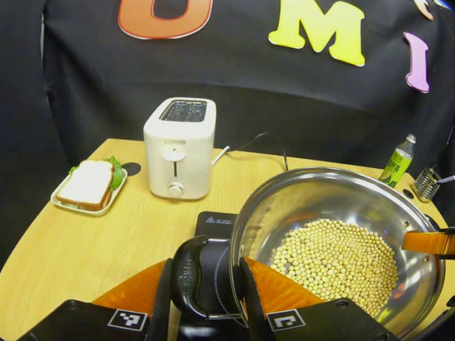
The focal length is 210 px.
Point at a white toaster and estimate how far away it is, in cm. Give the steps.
Position in the image: (180, 147)
Edges: (145, 144), (212, 150)
Apparent size = sqrt((212 - 145)^2 + (150 - 144)^2) = 67 px
Physical size: about 10.4 cm
Depth = focal length * physical size / apparent size = 210 * 10.4 / 67 = 32.6 cm
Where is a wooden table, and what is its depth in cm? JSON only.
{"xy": [69, 253], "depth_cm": 23.5}
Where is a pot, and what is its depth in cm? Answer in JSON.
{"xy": [336, 246], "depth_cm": 20.0}
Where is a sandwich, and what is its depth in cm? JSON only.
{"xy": [88, 185], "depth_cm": 31.1}
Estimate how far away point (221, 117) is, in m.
0.566
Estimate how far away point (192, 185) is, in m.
0.354
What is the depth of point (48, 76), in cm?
40.7
